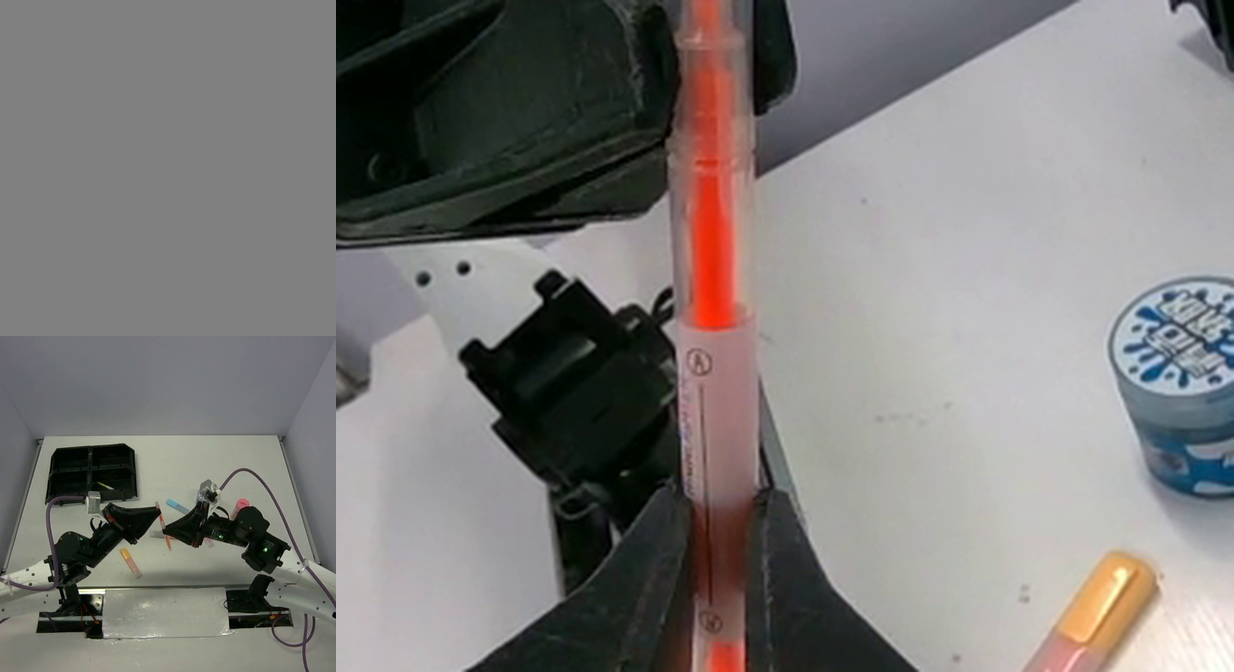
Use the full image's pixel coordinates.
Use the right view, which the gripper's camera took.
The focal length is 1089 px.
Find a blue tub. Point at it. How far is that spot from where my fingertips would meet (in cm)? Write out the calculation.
Where the fingertips would meet: pixel (722, 513), depth ≈ 14.9 cm
Blue tub: pixel (1204, 391), depth ≈ 40.6 cm
Ahead = object depth − fingertip depth = 40.6 − 14.9 = 25.7 cm
Right of the fingertips ≈ 17.1 cm
Down from the fingertips ≈ -1.3 cm
Total distance = √(ahead² + right² + down²) = √(25.7² + 17.1² + (-1.3)²) = 30.9 cm
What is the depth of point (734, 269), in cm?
12.7
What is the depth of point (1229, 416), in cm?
41.2
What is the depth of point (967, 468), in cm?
52.2
